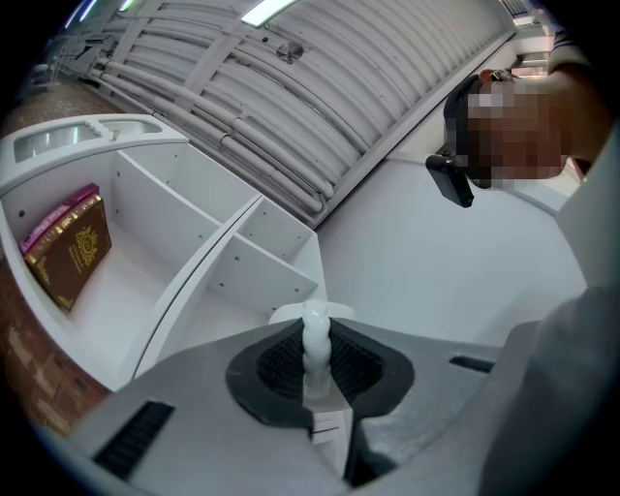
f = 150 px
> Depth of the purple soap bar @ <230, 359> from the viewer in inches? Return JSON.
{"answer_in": null}
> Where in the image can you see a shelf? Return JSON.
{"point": [232, 255]}
